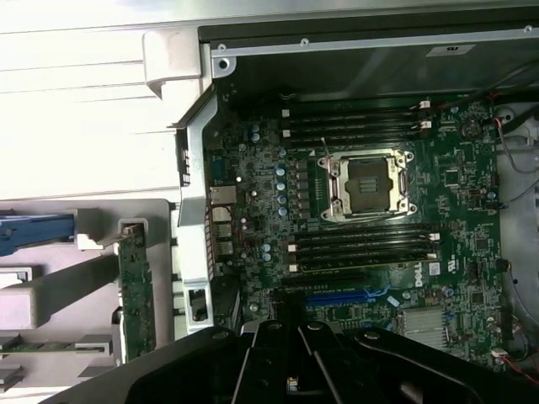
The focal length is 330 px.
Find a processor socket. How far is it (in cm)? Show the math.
Pixel: (367, 180)
Edge pixels: (329, 188), (406, 183)
Span in pixels = √((406 - 329)² + (188 - 183)²) = 77 px
True span ≈ 8.2 cm
Distance = focal length × true span / span in pixels = 330 × 8.2 / 77 = 35.1 cm
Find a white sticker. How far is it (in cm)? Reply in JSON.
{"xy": [451, 50], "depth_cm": 23.8}
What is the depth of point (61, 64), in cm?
36.2
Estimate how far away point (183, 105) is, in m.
0.201
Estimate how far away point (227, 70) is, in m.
0.200
